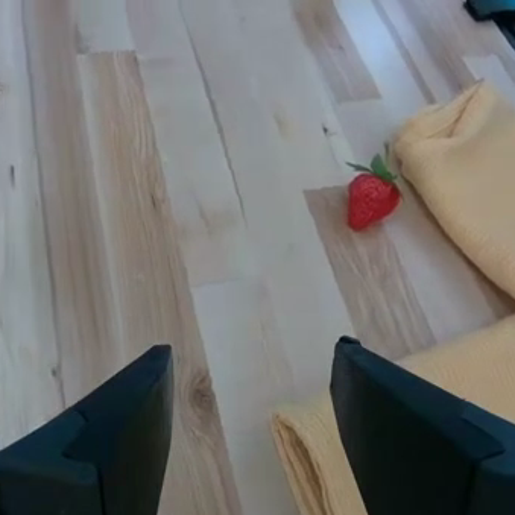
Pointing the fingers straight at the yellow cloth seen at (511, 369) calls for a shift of 15.8 centimetres right and 8.3 centimetres down.
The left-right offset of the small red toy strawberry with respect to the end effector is 9.1 centimetres right.
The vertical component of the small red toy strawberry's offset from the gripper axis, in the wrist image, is 0.4 centimetres up.
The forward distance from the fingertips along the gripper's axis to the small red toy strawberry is 20.1 centimetres.
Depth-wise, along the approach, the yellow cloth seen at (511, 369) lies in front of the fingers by 13.8 centimetres.
